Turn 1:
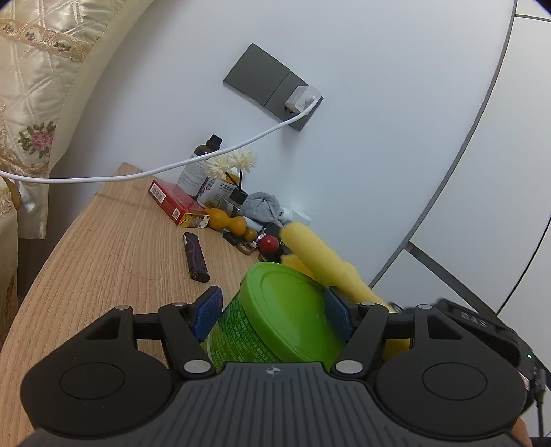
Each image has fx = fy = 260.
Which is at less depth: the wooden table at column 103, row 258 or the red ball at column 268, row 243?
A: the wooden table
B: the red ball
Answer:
A
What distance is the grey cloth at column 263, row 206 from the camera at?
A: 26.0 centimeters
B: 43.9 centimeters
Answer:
B
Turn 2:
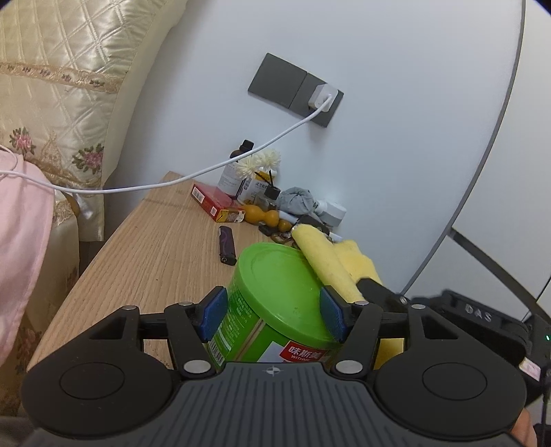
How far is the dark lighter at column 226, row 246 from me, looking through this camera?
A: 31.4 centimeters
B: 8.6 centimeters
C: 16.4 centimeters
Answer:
A
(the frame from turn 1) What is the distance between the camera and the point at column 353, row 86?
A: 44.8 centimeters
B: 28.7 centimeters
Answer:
A
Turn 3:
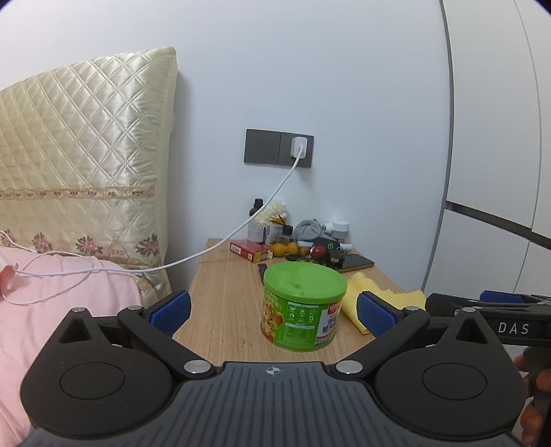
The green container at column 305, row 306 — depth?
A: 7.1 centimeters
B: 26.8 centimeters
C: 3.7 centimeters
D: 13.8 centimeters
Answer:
B
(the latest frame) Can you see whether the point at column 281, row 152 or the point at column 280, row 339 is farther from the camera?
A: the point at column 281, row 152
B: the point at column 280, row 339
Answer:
A
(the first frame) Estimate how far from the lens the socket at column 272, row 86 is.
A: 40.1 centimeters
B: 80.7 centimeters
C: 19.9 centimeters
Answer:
A
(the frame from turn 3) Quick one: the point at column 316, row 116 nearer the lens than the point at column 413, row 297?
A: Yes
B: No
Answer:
B
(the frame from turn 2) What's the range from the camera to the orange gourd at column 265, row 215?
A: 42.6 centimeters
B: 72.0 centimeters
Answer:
A
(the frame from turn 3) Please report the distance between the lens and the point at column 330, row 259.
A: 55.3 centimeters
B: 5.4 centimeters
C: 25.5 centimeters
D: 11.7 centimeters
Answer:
A
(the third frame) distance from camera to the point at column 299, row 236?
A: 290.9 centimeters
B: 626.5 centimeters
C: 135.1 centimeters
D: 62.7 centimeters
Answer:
D
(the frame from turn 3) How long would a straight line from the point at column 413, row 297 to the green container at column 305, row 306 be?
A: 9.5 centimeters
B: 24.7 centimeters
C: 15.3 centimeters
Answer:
B
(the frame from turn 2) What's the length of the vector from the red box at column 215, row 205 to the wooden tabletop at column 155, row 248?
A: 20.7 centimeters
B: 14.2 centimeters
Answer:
B
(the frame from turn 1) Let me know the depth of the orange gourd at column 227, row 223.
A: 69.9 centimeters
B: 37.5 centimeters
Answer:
B
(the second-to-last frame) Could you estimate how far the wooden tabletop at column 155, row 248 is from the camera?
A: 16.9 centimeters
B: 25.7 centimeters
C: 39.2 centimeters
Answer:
B
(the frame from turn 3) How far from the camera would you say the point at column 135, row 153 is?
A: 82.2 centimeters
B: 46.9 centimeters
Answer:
B
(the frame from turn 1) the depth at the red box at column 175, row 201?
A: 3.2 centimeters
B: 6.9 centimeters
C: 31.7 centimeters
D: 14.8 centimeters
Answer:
C
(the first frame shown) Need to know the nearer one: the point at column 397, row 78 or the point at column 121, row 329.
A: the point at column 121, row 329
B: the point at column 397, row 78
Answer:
A
